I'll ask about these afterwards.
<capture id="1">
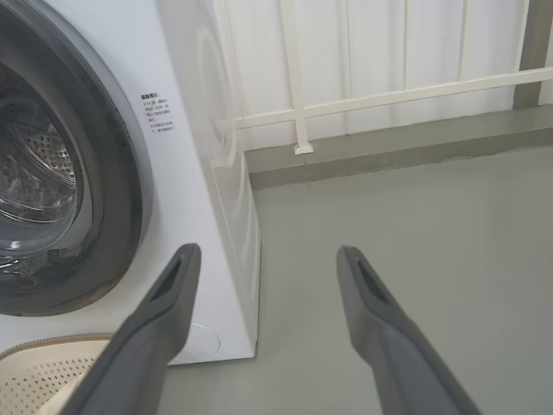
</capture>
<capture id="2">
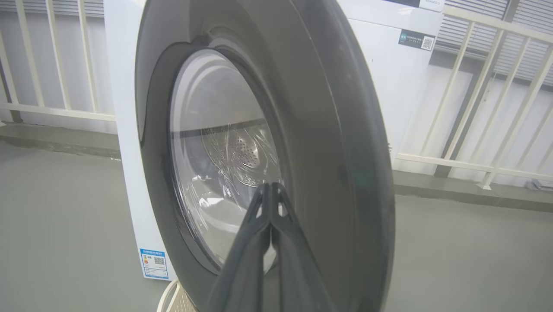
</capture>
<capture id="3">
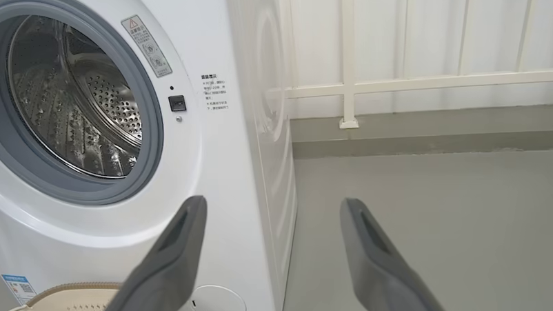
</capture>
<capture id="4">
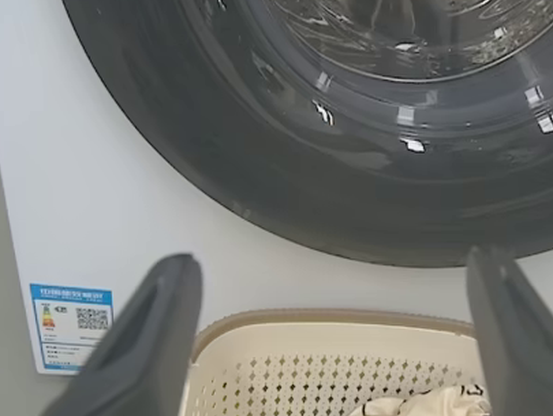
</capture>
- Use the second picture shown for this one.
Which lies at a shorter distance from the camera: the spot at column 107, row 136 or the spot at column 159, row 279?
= spot at column 159, row 279
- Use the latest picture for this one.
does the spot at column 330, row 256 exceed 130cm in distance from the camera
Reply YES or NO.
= NO
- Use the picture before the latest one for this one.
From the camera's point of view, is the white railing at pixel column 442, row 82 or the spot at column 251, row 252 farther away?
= white railing at pixel column 442, row 82
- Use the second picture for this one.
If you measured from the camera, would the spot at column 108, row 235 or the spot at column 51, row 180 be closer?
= spot at column 108, row 235
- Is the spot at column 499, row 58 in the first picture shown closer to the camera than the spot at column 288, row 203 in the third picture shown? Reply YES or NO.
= NO
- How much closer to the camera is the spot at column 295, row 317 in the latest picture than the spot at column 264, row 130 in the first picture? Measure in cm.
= 77.0
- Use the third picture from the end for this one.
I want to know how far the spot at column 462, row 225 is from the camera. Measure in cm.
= 101.4
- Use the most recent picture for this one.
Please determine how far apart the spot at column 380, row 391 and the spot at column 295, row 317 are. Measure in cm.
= 10.9
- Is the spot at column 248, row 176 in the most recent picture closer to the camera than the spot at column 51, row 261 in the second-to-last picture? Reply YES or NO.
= YES
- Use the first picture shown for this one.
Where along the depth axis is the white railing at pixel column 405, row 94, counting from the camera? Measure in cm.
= 119.4
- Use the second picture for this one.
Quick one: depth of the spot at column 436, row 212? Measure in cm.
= 109.9
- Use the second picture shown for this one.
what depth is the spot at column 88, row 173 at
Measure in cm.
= 106.4
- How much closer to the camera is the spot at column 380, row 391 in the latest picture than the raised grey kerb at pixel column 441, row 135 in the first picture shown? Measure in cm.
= 64.8
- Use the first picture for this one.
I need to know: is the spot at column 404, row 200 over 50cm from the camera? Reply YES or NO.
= YES
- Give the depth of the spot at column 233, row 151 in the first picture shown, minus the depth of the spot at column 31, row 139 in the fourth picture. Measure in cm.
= 19.9
